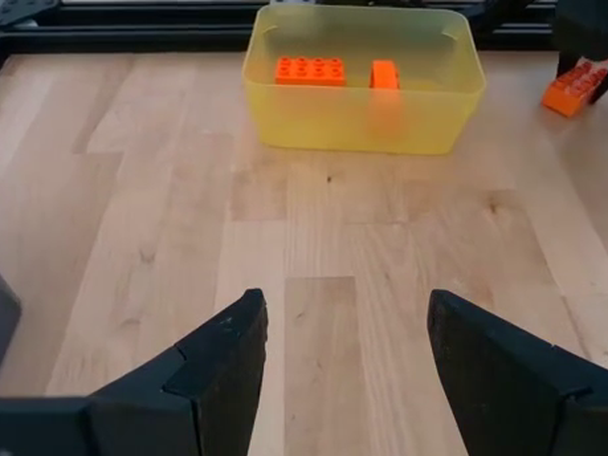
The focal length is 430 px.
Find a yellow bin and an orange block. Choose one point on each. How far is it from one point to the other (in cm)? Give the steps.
Yellow bin: at (353, 118), depth ~ 33.8 cm
Orange block: at (318, 72), depth ~ 39.3 cm
Offset in the image plane ~ 6.4 cm
Depth offset = 39.3 - 33.8 = 5.5 cm
Total distance = sqrt(offset in the image plane**2 + depth offset**2) = sqrt(6.4**2 + 5.5**2) = 8.4 cm
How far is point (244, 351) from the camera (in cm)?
8.1
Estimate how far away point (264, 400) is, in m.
0.247
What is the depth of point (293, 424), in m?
0.239
